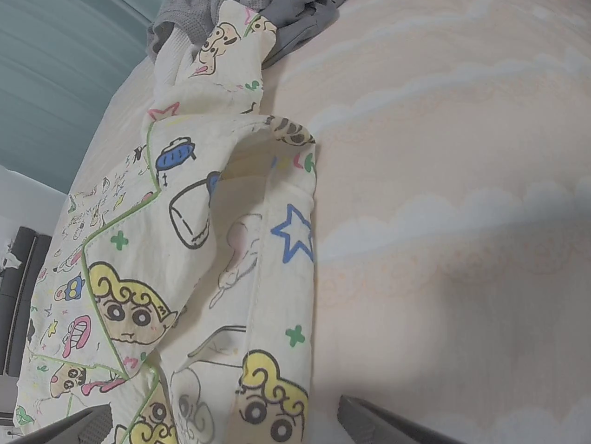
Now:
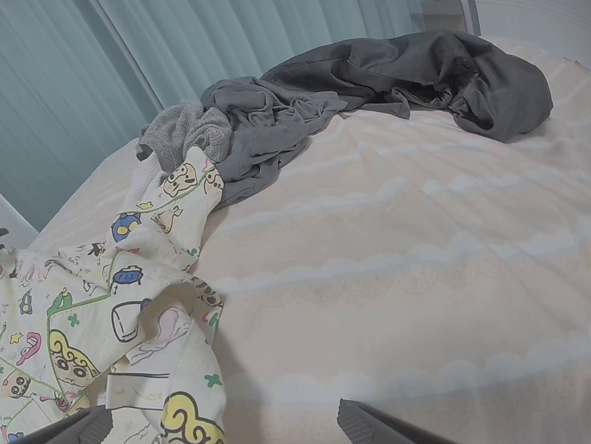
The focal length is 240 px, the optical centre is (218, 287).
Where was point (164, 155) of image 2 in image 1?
[190, 24]
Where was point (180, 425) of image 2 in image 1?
moved
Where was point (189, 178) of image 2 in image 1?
[229, 38]
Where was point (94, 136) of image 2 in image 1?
[94, 80]
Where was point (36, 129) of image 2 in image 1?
[33, 97]
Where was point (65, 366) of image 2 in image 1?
moved
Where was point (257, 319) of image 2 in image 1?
[401, 135]
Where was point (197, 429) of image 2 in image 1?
moved
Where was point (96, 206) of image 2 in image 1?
[122, 130]
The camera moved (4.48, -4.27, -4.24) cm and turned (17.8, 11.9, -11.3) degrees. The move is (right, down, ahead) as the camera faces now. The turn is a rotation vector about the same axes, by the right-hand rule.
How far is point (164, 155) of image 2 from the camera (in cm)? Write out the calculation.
Match in image 1: (190, 24)
Lens distortion: too large to triangulate
Depth: about 27.6 cm
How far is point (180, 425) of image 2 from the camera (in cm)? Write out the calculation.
Match in image 1: it moved, so can't triangulate
Depth: about 8.5 cm
